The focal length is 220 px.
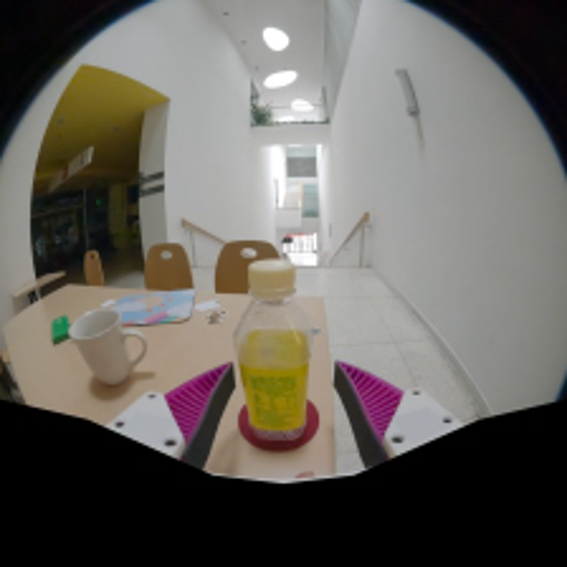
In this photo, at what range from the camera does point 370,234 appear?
140.13 inches

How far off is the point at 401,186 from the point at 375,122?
1.332 meters

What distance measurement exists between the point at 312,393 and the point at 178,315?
35.4 centimetres

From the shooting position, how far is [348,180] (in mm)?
4756

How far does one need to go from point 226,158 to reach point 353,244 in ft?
12.938

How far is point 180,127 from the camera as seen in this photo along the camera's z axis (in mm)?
2991

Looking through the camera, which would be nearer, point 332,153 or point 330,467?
point 330,467

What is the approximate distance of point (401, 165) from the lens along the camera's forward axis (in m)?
2.060

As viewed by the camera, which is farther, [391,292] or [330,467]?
[391,292]

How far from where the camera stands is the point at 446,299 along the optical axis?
1465 mm

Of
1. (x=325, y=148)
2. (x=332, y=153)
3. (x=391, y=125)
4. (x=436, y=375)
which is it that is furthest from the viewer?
(x=325, y=148)

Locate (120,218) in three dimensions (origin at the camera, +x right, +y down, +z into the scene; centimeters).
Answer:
(-662.3, -258.1, 684.1)

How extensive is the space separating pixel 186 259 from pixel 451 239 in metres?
1.897

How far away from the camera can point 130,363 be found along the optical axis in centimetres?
25.2

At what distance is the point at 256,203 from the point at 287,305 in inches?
324.91

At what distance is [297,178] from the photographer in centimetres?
814.0

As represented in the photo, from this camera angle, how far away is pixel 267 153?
324.99 inches

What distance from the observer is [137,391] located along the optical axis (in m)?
0.233

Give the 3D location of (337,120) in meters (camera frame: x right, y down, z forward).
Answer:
(1.561, -4.692, 4.970)

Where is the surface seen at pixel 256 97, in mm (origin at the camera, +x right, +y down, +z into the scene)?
(-1066, -7334, 6364)

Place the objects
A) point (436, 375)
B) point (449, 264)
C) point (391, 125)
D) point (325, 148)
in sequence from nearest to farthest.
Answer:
1. point (436, 375)
2. point (449, 264)
3. point (391, 125)
4. point (325, 148)

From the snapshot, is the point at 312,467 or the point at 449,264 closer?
the point at 312,467

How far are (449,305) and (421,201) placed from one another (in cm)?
104.3
